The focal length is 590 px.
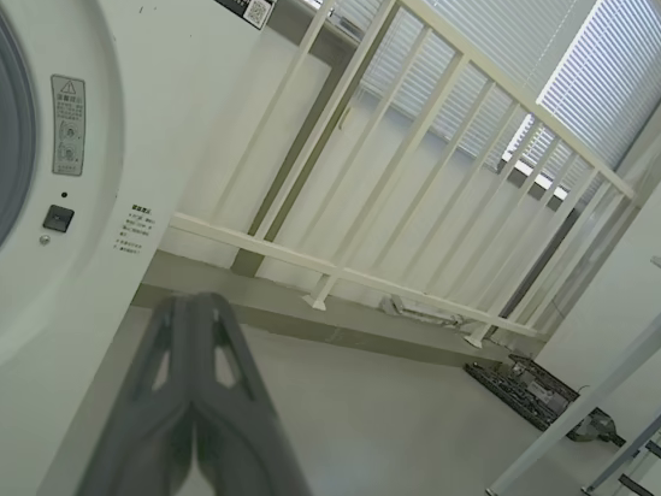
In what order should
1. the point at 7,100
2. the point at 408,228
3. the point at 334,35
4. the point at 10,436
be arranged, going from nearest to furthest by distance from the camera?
the point at 7,100, the point at 10,436, the point at 334,35, the point at 408,228

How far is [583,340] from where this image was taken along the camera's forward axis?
2188 mm

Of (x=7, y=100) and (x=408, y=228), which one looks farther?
(x=408, y=228)

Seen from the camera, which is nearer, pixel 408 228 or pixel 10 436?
pixel 10 436

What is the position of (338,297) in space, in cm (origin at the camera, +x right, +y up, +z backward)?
(1.9, -14.6, -178.8)

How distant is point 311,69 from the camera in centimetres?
139.1

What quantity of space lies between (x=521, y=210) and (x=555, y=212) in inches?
5.94

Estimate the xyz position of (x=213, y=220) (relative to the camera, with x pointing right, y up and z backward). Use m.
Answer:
(-0.299, 0.067, -1.508)

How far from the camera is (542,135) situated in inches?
72.02

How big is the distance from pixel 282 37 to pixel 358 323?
0.818 meters

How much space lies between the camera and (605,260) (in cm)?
218.9

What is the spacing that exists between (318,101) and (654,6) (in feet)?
3.661

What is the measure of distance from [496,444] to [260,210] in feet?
2.808

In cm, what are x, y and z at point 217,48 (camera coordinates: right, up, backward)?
(-8.7, 15.5, -44.7)

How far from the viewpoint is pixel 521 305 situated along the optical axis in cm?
217.4

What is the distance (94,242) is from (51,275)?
47 millimetres

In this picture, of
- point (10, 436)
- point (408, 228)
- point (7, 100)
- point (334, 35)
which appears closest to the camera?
point (7, 100)

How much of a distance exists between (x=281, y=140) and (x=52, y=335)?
105.1cm

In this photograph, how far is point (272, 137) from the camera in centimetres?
145.0

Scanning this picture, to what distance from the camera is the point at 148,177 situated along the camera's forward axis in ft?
1.522

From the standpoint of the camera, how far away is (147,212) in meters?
0.480

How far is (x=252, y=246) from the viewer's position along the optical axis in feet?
5.113
